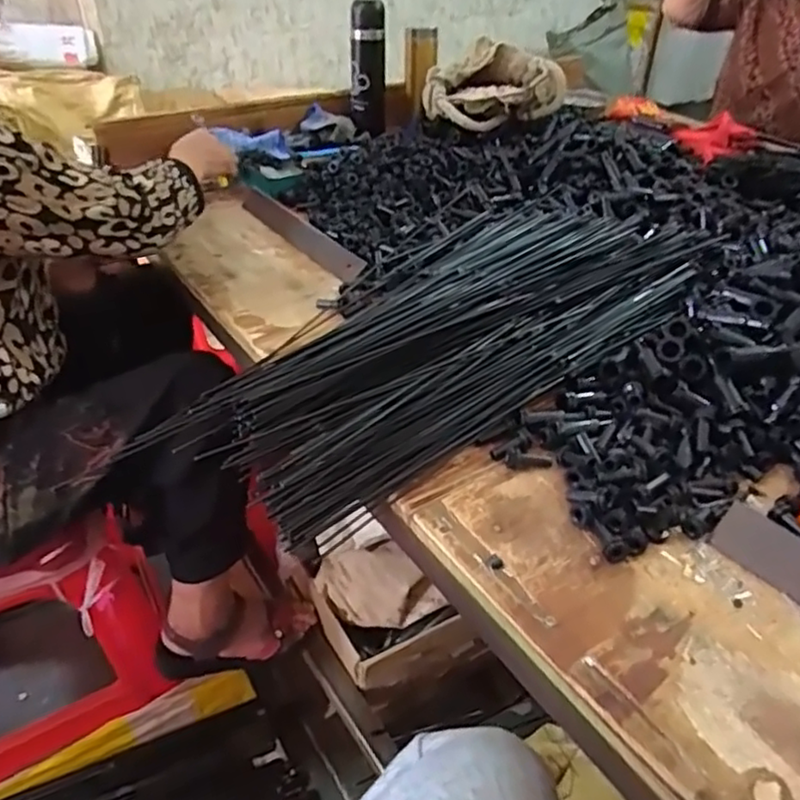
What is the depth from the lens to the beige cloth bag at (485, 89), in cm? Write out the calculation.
Edges: (424, 86), (566, 86)
Real size across the view ~ 25.6 cm
Apparent size = 566 - 424 = 142 px
Focal length ~ 660 px
Distance = focal length * real size / apparent size = 660 * 25.6 / 142 = 119.0 cm
